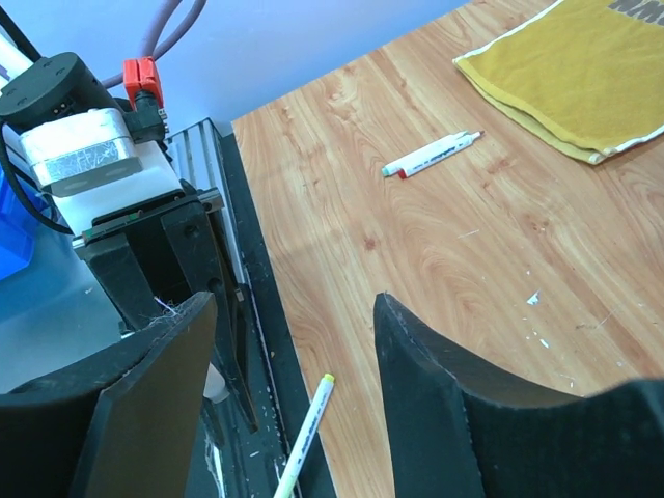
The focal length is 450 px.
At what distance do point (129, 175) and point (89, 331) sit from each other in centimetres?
42.0

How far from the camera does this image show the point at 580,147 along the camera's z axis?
0.473m

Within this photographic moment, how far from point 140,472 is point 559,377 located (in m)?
0.365

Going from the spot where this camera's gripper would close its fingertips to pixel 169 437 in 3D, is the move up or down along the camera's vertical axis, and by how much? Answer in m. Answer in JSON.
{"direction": "down", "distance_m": 0.024}

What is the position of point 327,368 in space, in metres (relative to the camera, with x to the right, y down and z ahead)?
(-0.005, 0.116, 0.432)

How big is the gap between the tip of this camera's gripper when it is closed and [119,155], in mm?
101

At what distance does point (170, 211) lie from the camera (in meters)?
0.223

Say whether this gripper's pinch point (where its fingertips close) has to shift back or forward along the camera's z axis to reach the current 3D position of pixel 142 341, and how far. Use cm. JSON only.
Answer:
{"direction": "back", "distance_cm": 4.9}

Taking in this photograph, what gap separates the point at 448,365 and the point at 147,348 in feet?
0.206

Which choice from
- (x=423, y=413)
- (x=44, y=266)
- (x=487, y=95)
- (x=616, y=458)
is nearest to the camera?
(x=616, y=458)

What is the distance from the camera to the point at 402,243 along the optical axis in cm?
48.5

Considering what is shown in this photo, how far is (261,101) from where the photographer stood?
743 millimetres

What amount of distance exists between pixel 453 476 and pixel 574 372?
0.353m

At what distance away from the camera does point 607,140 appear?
46.2 centimetres

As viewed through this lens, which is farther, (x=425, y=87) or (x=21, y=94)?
(x=425, y=87)

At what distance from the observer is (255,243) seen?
55.8cm

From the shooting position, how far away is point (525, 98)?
1.748 ft

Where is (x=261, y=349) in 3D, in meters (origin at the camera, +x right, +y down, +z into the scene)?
(-0.075, 0.106, 0.469)

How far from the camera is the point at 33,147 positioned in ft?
0.583

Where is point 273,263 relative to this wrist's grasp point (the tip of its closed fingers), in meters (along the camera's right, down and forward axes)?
(-0.057, -0.002, 0.377)

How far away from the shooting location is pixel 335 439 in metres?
0.392

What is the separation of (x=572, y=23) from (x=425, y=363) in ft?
2.129

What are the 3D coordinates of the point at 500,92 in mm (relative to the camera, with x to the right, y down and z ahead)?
(205, -190, 550)

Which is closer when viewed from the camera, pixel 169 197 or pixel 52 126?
pixel 52 126

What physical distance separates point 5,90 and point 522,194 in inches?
17.79

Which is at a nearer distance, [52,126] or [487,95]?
[52,126]

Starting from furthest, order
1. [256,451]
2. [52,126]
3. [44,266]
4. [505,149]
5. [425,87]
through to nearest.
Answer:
[44,266] > [425,87] > [505,149] > [256,451] > [52,126]
